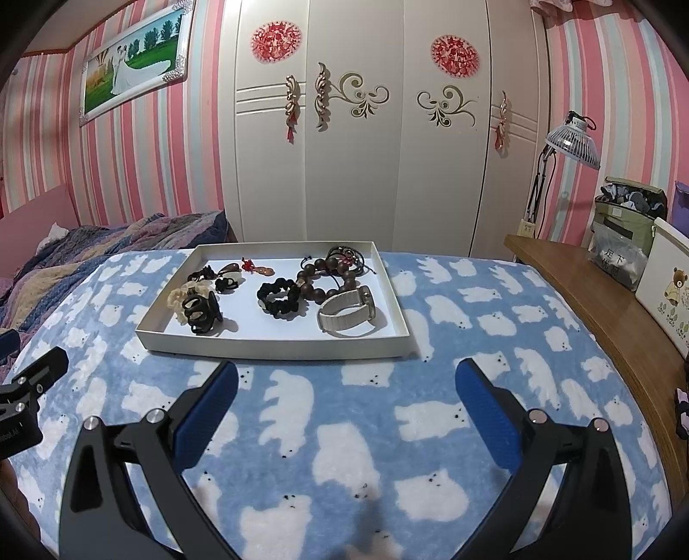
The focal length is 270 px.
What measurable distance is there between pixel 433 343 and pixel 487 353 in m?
0.073

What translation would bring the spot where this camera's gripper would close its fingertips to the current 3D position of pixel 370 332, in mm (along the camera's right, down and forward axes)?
(30, 25, 197)

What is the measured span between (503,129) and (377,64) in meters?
0.632

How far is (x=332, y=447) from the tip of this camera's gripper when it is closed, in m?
0.128

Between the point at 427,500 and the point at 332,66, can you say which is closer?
the point at 427,500

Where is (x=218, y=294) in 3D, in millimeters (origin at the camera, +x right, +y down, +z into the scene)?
(-195, 18, 374)

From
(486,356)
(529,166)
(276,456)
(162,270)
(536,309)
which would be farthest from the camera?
(529,166)

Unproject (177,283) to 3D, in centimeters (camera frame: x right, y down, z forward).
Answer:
(-26.6, 0.1, 36.1)

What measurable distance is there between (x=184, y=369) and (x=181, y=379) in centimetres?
1.5

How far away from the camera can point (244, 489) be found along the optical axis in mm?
155

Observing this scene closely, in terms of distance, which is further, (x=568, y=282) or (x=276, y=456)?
(x=568, y=282)

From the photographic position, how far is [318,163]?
104.1cm

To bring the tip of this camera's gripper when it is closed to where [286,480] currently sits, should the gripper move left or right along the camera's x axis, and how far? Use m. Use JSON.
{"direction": "left", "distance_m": 0.049}

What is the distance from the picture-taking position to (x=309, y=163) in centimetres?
103.9

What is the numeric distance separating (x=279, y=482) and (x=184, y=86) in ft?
7.040

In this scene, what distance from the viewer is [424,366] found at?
28.2 centimetres

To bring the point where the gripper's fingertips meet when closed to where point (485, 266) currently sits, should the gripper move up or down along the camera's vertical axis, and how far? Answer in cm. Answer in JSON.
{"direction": "up", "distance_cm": 7.1}

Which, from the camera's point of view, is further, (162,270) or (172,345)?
(162,270)

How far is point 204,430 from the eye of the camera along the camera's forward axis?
0.235ft

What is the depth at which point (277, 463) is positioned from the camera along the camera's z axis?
7.14 inches

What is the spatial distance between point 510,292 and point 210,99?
195.2 cm

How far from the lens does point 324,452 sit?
0.195 m

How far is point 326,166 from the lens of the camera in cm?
104.5

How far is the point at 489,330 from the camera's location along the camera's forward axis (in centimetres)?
32.5

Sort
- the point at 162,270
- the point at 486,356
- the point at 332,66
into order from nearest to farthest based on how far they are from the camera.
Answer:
the point at 486,356 → the point at 162,270 → the point at 332,66

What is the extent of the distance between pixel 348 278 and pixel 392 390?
18.6 centimetres

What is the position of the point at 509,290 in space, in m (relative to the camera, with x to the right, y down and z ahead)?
(0.292, 0.014, 0.406)
